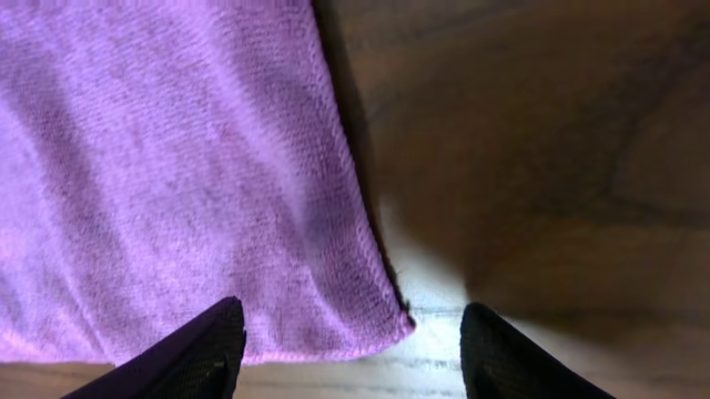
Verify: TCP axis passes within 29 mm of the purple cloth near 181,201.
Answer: no
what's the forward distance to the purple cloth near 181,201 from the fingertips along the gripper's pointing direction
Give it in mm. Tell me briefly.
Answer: Approx. 42 mm.
